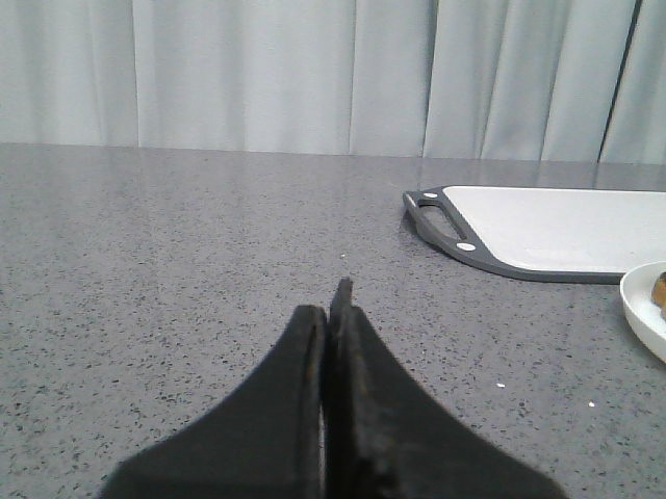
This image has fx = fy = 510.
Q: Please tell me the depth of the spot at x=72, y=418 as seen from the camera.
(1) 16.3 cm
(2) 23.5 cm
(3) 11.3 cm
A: 2
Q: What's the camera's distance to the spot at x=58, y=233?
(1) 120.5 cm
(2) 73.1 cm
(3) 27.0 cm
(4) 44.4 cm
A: 4
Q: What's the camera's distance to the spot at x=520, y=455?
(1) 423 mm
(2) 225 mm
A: 2
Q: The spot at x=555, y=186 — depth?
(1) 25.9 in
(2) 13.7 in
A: 1
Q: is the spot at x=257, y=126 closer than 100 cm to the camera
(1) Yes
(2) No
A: 1
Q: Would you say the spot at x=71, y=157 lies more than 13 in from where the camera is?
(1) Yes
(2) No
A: 1
